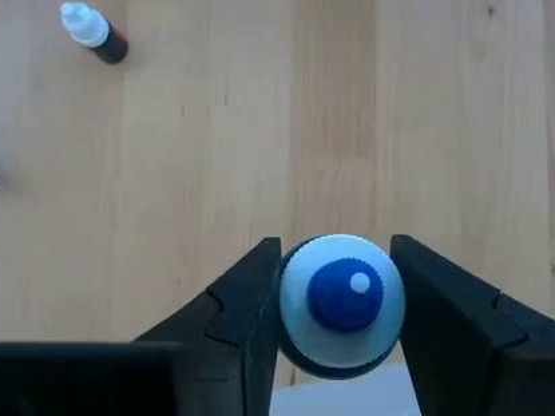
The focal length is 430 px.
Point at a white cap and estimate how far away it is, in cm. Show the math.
Location: (84, 22)
Edge pixels: (71, 34), (96, 10)
Size in pixels = sqrt((96 - 71)^2 + (34 - 10)^2) = 35 px
True size ≈ 1.7 cm
Depth = focal length * true size / size in pixels = 430 * 1.7 / 35 = 20.9 cm
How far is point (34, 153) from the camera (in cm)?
24.1
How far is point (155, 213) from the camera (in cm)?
23.7
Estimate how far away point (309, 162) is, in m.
0.238
